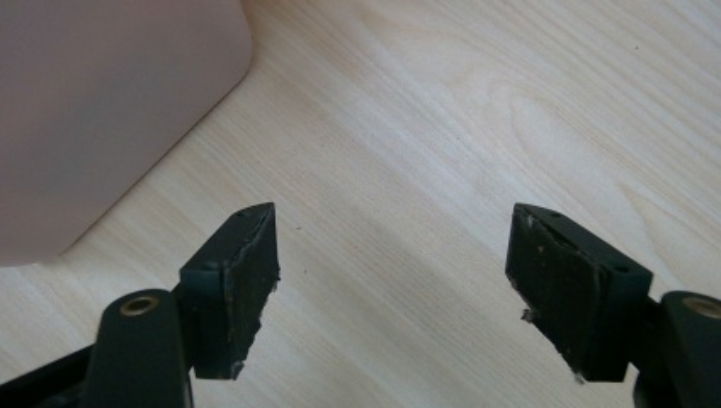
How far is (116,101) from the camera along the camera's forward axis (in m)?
0.123

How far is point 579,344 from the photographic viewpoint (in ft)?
0.235

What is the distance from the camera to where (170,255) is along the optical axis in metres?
0.167

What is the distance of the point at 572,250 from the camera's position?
0.074 metres

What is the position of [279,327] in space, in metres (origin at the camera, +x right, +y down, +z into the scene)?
(-0.036, 0.055, 0.165)

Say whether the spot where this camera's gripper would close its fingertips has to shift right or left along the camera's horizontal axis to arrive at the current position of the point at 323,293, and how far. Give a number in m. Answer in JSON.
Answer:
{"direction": "left", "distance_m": 0.025}

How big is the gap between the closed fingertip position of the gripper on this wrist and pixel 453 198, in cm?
7.5

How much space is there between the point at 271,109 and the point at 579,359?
157 mm

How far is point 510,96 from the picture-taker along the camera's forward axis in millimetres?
186

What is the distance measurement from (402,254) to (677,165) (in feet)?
0.485

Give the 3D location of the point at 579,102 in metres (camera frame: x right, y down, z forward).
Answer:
(0.112, -0.052, 0.188)

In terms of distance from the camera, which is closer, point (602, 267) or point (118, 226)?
point (602, 267)

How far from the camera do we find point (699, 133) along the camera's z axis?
0.618 ft

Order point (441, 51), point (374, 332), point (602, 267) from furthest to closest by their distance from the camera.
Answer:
point (441, 51) → point (374, 332) → point (602, 267)

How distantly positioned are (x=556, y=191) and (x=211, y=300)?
0.169 m

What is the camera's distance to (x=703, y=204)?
0.183 metres

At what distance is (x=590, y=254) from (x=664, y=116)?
17.2 cm

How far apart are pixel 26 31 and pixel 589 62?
0.226 meters

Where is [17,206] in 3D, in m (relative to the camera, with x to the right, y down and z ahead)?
(-0.112, 0.001, 0.121)

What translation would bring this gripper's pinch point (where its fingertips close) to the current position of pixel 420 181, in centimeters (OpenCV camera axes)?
(2.0, -1.7, 6.5)

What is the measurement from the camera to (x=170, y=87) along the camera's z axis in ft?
0.458

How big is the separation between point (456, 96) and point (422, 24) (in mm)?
42

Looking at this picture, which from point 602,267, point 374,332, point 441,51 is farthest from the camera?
point 441,51

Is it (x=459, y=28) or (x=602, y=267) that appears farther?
(x=459, y=28)

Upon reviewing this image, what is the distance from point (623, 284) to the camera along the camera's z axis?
0.065m

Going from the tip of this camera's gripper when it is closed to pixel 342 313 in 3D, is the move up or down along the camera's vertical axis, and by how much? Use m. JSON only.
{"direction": "down", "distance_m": 0.043}
